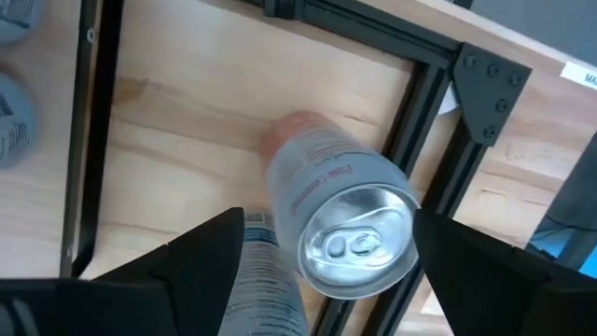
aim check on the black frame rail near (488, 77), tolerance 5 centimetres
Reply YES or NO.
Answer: NO
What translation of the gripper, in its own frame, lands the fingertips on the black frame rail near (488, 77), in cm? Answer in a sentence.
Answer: The fingertips will meet the black frame rail near (488, 77) after a gripper-frame move of 11.1 centimetres right, 4.3 centimetres up and 10.9 centimetres forward.
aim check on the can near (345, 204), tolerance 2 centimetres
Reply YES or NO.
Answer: YES
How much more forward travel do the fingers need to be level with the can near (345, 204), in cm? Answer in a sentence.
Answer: The approach depth from the fingertips to the can near (345, 204) is about 0.6 centimetres.
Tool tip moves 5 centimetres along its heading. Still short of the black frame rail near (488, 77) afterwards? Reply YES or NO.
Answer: YES
